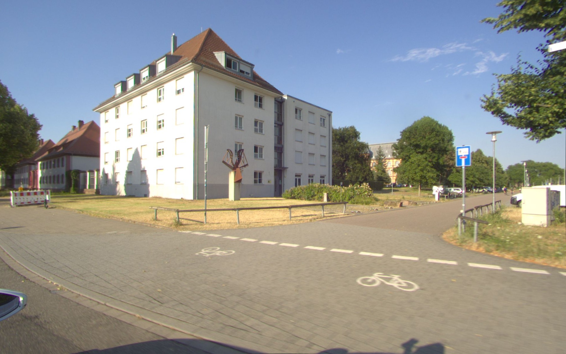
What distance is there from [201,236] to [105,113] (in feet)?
130

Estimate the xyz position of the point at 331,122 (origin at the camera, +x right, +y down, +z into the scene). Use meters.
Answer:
(7.16, -8.59, 43.33)

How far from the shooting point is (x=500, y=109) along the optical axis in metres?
9.04

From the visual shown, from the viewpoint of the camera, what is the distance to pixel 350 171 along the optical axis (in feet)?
245

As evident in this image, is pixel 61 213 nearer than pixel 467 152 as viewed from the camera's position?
No

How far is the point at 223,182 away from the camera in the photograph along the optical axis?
28.1m

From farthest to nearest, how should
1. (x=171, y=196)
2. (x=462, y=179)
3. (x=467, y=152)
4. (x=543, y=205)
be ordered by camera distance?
1. (x=462, y=179)
2. (x=171, y=196)
3. (x=543, y=205)
4. (x=467, y=152)

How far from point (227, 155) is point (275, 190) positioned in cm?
857

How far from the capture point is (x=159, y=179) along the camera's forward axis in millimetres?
29954

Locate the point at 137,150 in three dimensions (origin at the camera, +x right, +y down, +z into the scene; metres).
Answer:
(-16.67, -3.47, 33.17)

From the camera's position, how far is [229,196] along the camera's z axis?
25.3 m

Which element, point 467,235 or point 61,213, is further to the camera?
point 61,213

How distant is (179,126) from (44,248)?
2150 centimetres

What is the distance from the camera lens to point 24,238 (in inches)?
341

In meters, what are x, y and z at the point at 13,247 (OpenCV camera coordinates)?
(-6.91, 1.59, 7.40)

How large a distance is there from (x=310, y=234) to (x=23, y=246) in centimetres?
791

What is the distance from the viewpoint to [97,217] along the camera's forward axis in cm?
1410

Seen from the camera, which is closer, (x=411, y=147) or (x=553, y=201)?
(x=553, y=201)

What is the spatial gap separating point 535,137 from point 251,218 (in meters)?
10.7

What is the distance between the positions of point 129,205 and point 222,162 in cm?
1006

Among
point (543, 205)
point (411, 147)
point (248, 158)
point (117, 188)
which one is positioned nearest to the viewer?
point (543, 205)

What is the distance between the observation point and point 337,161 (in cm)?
7086

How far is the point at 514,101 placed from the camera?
898 cm
